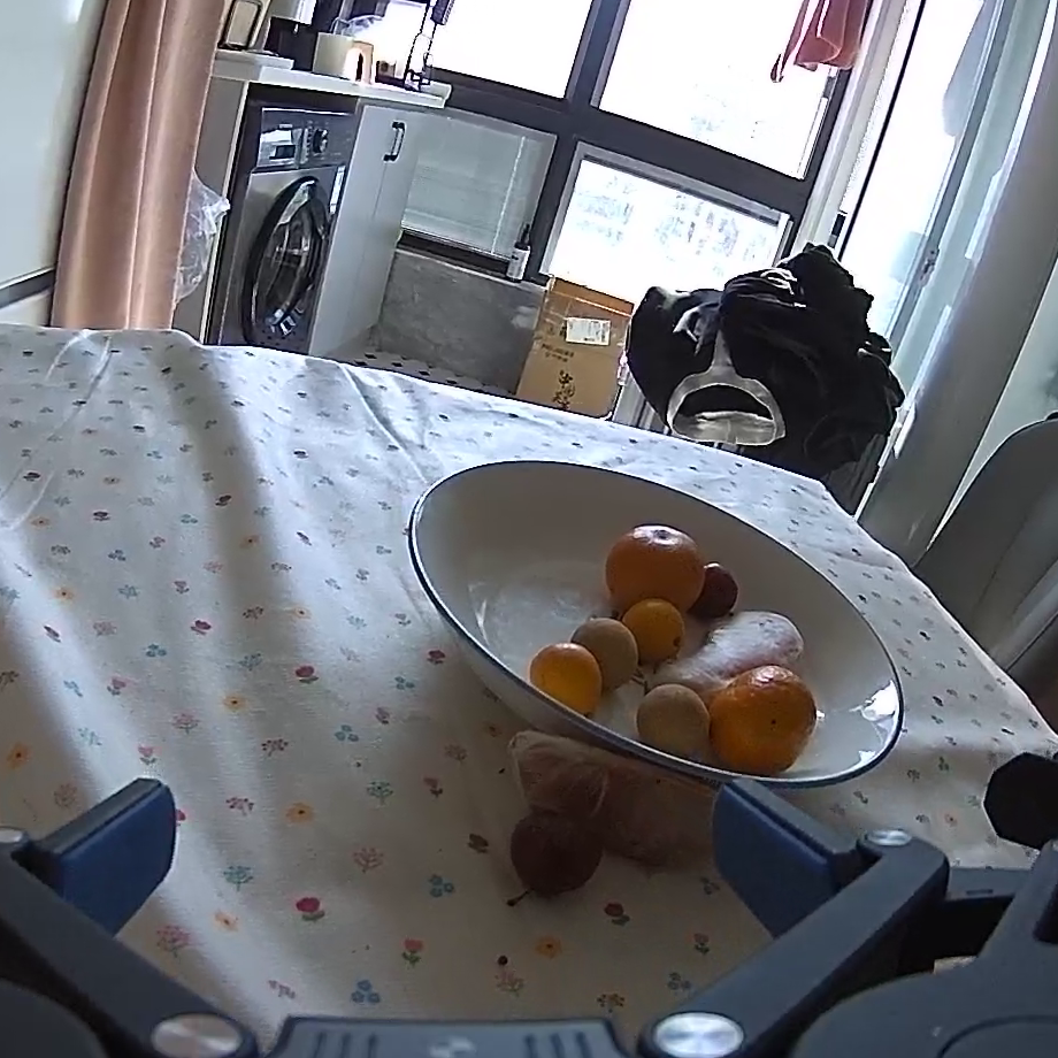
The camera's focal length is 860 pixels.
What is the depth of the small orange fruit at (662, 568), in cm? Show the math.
Actual size ≈ 4.3 cm
Edge pixels: (605, 570), (703, 567)
Size in the image = √((703 − 605)² + (570 − 567)²) = 98 px
Distance from the camera = focal length × actual size ÷ size in the image = 860 × 4.3 ÷ 98 = 37.7 cm
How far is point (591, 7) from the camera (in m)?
2.316
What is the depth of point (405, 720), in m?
0.284
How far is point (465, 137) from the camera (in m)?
2.648
